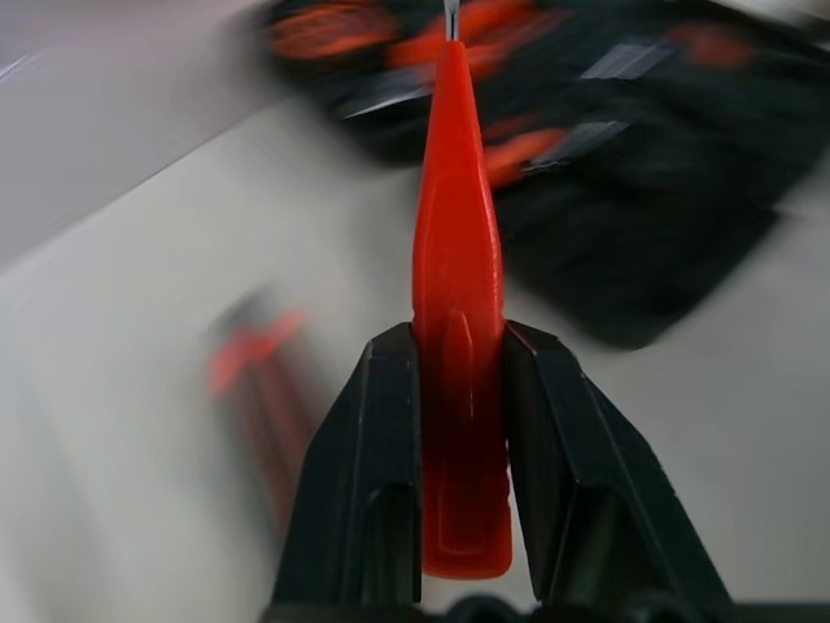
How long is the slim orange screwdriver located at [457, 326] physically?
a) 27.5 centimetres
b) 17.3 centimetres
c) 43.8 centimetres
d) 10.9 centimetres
d
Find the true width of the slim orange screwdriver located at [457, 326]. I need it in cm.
1.5 centimetres.
